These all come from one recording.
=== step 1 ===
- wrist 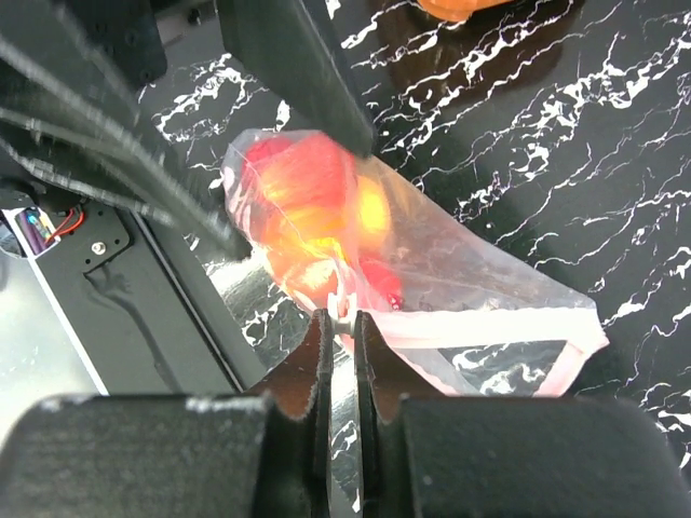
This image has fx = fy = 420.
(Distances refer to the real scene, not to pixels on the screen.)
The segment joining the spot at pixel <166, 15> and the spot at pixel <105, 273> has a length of 0.405 meters.
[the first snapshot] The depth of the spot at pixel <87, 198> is 0.479 meters.
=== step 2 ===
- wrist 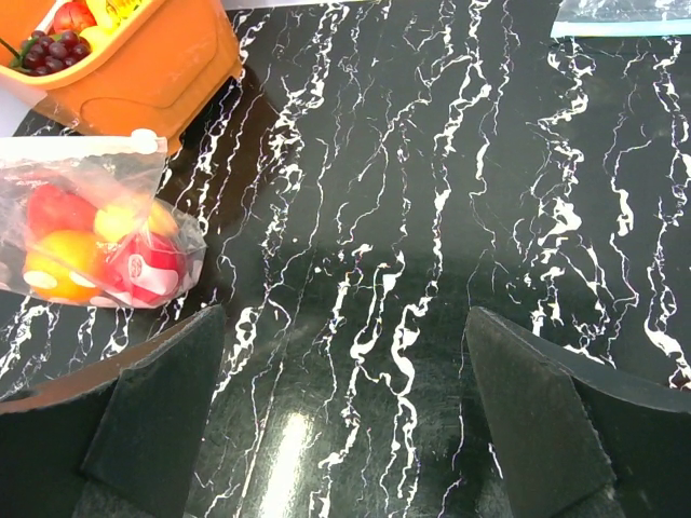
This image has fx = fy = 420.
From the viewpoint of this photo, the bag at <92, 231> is 0.364 meters away.
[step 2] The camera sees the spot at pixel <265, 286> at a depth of 0.467 meters.
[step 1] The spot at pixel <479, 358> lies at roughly 0.446 meters from the camera.
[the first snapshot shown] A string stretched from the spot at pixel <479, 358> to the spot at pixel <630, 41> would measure 0.402 meters.
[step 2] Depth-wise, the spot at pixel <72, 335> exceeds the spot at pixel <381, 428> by 0.120 meters.
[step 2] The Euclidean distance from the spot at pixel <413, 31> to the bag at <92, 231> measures 0.483 meters.
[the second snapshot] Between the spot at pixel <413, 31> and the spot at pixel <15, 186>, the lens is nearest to the spot at pixel <15, 186>.
